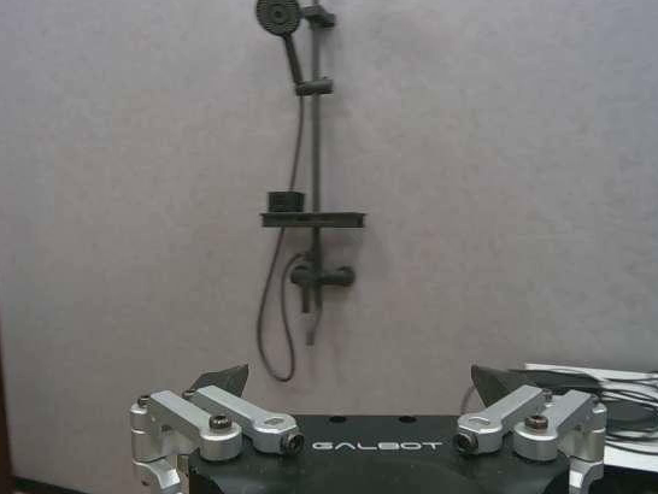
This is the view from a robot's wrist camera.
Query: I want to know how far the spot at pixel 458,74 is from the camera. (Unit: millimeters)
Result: ~1262 millimeters.
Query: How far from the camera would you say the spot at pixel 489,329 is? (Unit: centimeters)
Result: ~127.0 centimeters.
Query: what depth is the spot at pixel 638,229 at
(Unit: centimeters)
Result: ~113.6 centimeters.
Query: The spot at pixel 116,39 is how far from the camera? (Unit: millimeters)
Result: ~1646 millimeters.
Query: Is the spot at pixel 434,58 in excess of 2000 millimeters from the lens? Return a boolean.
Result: False
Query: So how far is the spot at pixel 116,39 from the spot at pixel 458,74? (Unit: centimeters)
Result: ~116.4 centimeters.
